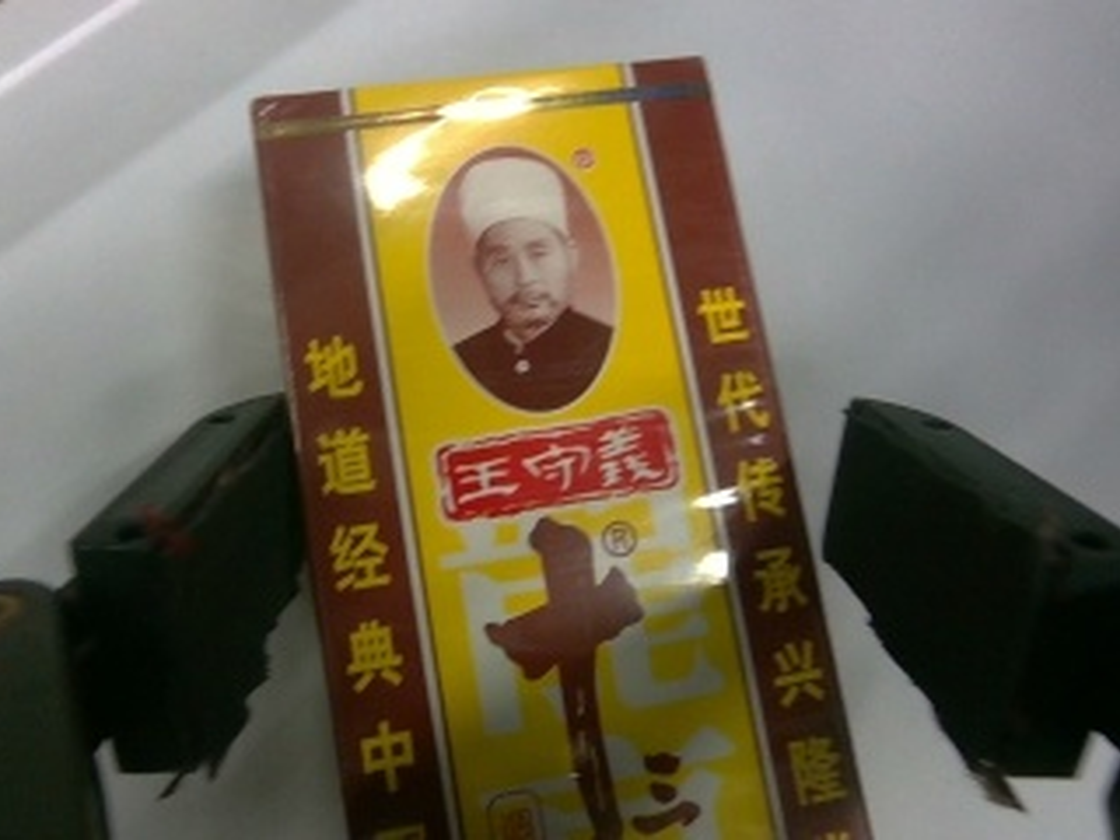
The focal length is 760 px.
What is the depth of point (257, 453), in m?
0.082
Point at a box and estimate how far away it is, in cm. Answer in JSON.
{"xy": [582, 673], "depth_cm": 8.6}
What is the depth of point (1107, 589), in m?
0.063
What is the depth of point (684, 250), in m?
0.095
